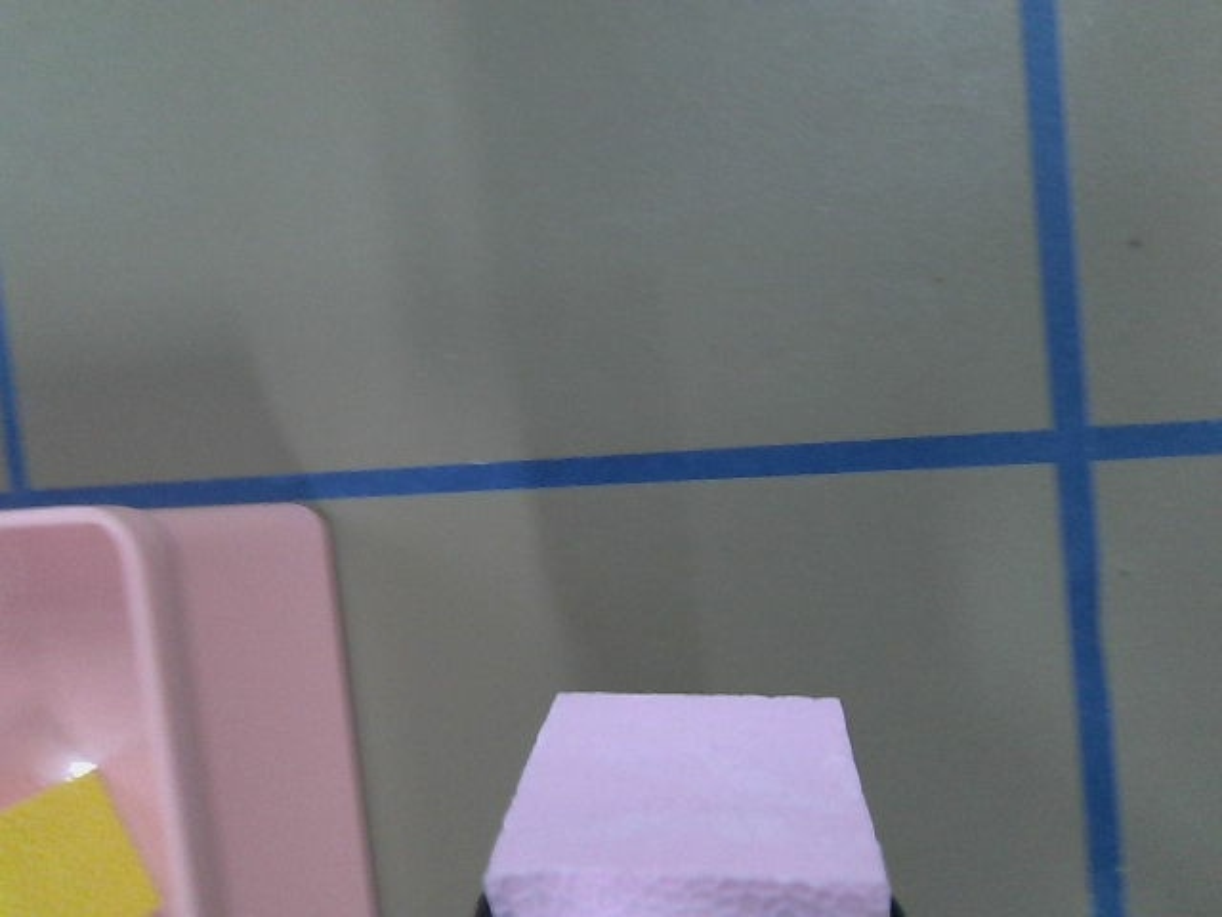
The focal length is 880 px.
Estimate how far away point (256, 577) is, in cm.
28.9
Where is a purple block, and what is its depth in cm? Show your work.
Location: (659, 803)
Edge pixels: (512, 805), (865, 805)
Apparent size = 865 - 512 = 353 px
True size: about 4.5 cm
Depth = focal length * true size / apparent size = 880 * 4.5 / 353 = 11.2 cm
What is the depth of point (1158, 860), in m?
0.266
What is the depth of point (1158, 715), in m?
0.264
